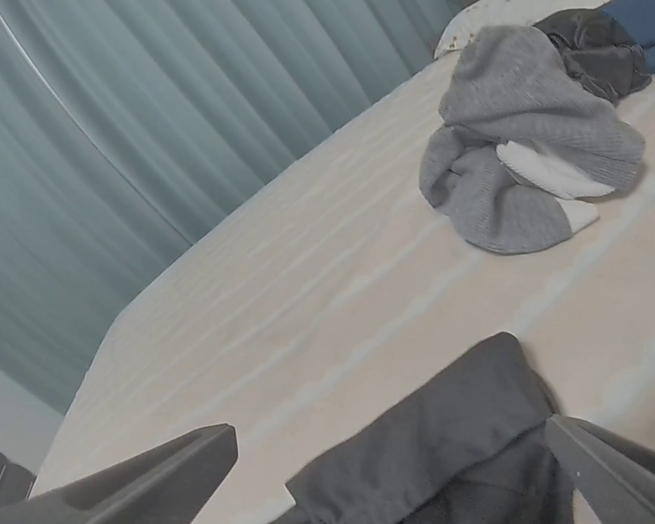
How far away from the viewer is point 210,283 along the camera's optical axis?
687 millimetres

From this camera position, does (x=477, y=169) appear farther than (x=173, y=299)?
No

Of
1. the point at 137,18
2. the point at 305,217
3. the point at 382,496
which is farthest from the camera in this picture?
the point at 137,18

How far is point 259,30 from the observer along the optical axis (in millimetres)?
1157

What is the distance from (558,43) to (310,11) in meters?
1.182

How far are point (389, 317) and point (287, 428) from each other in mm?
122

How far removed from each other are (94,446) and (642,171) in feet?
2.736

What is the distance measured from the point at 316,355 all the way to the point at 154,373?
1.277 feet

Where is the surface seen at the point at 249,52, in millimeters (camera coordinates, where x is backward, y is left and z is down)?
(-1192, 324, -804)

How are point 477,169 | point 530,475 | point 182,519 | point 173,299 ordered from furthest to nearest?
point 173,299 > point 477,169 > point 530,475 > point 182,519

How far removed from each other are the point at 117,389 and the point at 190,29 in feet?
4.075

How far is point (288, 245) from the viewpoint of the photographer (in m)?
0.545

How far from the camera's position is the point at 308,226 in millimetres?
554

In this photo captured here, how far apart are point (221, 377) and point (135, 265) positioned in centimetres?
139.3

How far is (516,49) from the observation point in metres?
0.243

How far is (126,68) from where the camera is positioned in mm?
1150

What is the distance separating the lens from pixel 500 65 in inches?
9.99

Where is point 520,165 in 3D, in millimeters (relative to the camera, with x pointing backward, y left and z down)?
(-244, -157, -80)

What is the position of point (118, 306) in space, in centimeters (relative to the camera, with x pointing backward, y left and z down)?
(-161.0, 106.4, 22.2)

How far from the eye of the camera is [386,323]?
27.2cm

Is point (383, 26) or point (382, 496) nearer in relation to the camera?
point (382, 496)

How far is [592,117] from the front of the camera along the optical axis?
0.183m

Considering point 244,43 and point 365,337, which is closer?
point 365,337
